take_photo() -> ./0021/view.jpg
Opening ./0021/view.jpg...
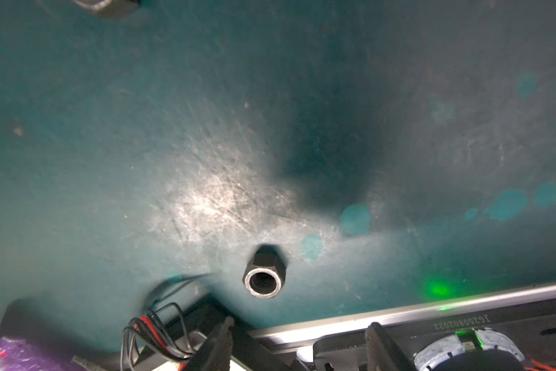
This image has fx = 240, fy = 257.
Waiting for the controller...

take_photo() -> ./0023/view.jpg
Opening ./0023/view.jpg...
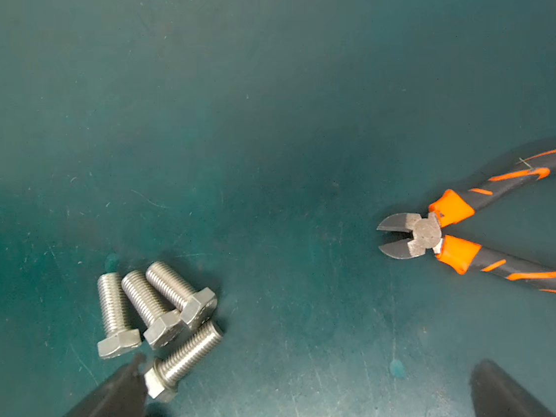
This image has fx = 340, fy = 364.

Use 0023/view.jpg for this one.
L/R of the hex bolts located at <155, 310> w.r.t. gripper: Left.
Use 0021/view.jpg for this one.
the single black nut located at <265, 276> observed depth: 134mm.
